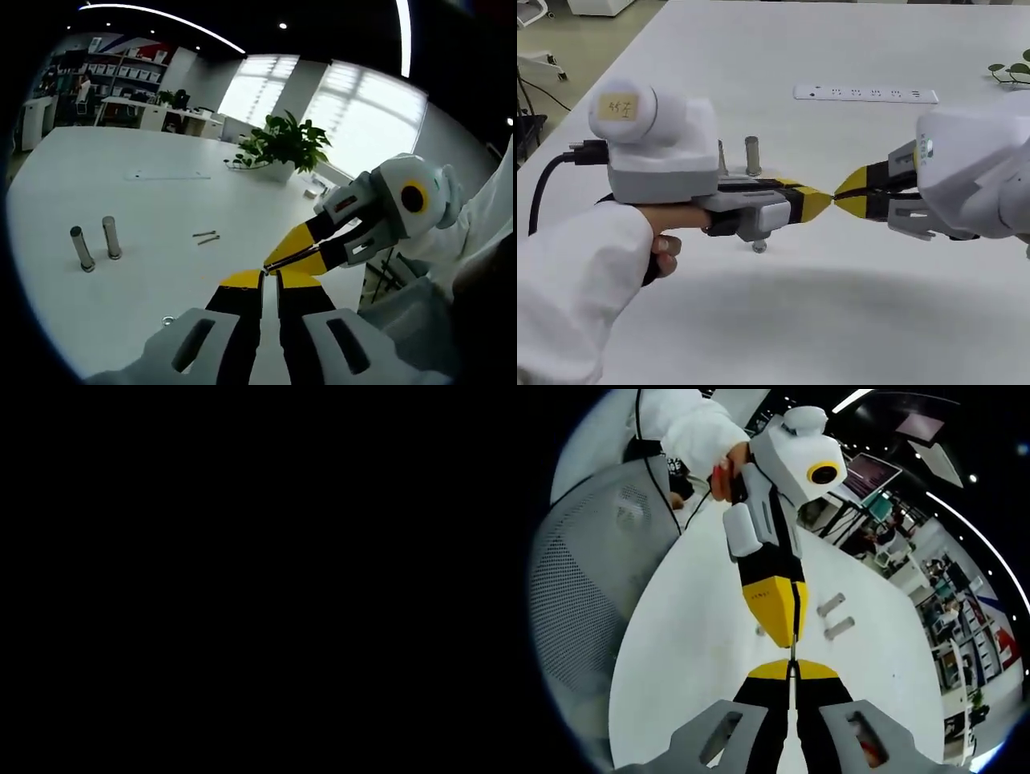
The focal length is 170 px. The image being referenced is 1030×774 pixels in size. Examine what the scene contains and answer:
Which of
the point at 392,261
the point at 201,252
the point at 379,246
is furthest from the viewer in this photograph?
the point at 392,261

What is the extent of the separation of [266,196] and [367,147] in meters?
2.053

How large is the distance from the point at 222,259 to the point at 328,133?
8.160 ft

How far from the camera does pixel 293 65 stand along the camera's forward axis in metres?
2.580

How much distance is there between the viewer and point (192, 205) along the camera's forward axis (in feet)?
1.227

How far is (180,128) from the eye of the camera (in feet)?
10.617

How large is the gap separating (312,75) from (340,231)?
2.828 metres

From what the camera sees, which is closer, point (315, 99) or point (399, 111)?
point (399, 111)

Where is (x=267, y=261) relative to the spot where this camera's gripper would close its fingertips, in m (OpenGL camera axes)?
(-0.003, 0.003, -0.017)

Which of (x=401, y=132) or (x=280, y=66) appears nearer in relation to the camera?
(x=401, y=132)

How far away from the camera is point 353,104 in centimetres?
202.4

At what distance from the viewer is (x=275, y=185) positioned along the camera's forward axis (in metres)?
0.793

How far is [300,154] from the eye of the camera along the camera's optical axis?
779 mm

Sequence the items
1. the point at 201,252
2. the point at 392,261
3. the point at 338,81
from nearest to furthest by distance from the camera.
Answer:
the point at 201,252 → the point at 392,261 → the point at 338,81

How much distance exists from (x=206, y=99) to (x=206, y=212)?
16.245ft

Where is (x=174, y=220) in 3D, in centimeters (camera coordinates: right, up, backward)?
(-18.4, -5.0, -30.1)

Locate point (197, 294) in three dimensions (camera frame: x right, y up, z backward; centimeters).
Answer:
(-9.6, -13.7, -19.0)

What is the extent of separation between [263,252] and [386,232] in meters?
0.255

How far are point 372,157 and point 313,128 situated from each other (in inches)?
67.43

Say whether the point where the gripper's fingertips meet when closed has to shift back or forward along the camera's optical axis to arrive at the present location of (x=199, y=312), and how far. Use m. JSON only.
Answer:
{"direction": "back", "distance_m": 0.061}

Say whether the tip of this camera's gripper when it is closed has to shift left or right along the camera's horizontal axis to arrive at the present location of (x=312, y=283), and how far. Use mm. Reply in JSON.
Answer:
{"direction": "right", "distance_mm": 22}

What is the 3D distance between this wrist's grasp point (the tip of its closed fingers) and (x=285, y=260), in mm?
21

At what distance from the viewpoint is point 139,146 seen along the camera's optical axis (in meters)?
0.514

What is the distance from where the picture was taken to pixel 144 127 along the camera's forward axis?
2014 millimetres

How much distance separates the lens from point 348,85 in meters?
2.024

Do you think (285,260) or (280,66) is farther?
(280,66)

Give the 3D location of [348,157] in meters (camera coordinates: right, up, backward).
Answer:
(1.159, 0.545, -2.147)
